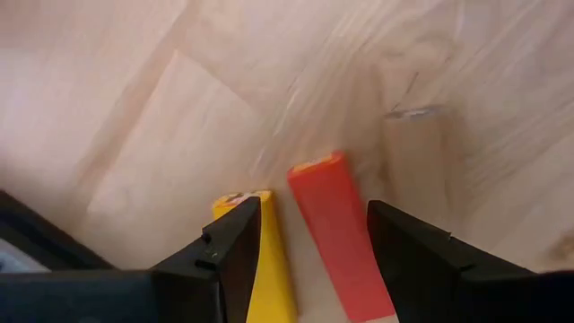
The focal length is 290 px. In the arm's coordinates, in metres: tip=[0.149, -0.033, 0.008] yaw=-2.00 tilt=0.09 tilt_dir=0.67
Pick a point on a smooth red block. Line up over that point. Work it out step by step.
Smooth red block: at (340, 235)
Going straight down, the gripper lands at: (316, 212)
Error right in the image ≈ 0.010 m
Error up in the image ≈ -0.009 m
Image right, in the arm's axes = (cos(yaw), sin(yaw)) = (cos(-2.00), sin(-2.00)) = (-0.416, -0.909)
Image up, in the arm's axes = (-sin(yaw), cos(yaw)) = (0.909, -0.416)
Move = error right × image right + error up × image up = 0.010 × (-0.416, -0.909) + (-0.009) × (0.909, -0.416) = (-0.012, -0.005) m
New position = tip + move = (0.149, -0.033) + (-0.012, -0.005) = (0.137, -0.038) m
Length of the move = √((-0.012)² + (-0.005)²) = 0.013 m
Lined up before moving (within 0.02 m)? 0.013 < 0.02, so yes
